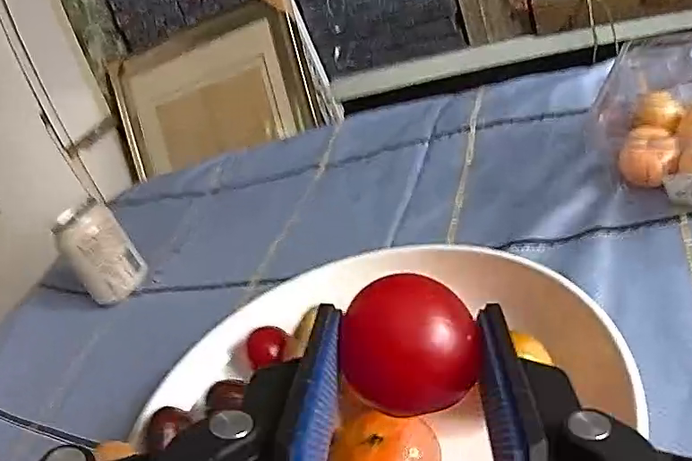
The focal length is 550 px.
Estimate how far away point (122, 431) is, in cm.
31.5
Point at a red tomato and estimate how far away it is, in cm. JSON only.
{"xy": [407, 333], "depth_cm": 10.8}
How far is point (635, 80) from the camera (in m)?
0.358
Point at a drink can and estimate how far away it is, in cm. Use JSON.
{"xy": [89, 236], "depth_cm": 43.2}
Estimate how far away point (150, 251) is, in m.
0.522
